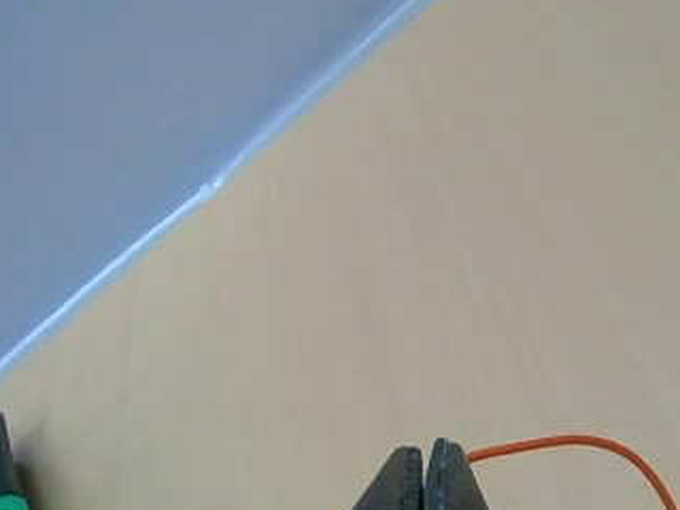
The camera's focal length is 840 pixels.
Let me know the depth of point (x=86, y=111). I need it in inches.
Around 25.8in.
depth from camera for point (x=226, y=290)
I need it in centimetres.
It's about 55.4cm away.
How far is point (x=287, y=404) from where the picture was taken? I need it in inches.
17.0in, roughly.
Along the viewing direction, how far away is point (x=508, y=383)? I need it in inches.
Around 13.2in.
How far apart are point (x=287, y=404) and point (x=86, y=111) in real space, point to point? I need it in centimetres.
About 32.5cm.
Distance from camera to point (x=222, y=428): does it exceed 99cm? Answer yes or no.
No.
